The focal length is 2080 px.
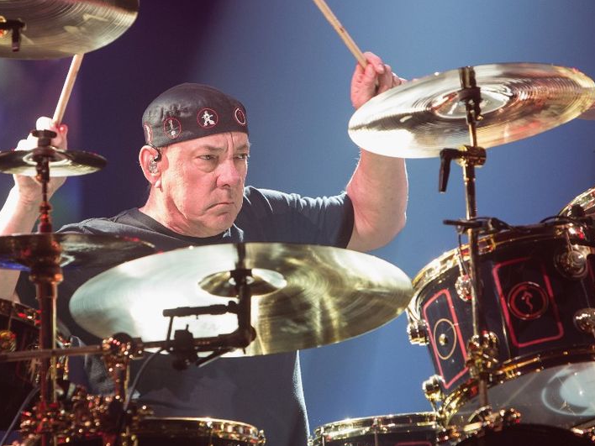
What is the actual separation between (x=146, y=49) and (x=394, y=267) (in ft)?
15.4

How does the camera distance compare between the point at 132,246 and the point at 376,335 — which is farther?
the point at 376,335

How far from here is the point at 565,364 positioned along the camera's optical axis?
555 cm

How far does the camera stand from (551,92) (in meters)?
6.02

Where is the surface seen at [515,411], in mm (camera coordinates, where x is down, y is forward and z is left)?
(415, 4567, -478)

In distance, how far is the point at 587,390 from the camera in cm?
617

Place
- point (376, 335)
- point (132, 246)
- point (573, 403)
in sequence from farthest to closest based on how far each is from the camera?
point (376, 335) → point (573, 403) → point (132, 246)

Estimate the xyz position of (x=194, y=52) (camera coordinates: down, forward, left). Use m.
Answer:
(-0.80, 9.67, 0.48)

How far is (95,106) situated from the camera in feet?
30.4

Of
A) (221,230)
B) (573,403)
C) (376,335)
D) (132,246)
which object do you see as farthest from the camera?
(376,335)

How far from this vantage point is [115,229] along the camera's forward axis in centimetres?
811

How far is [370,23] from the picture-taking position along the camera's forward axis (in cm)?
978

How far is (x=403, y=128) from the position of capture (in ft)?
21.0

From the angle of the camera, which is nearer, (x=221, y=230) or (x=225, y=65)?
(x=221, y=230)

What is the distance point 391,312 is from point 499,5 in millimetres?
4457

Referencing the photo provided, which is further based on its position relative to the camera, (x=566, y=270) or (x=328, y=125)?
(x=328, y=125)

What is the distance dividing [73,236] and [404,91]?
134cm

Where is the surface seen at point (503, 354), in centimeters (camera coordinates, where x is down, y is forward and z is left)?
(36, 566, -56)

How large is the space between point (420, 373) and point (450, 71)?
13.1ft

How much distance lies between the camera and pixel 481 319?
5295 mm

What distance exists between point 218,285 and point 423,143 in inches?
53.9

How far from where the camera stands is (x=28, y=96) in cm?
920

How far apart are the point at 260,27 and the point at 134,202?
1138 mm
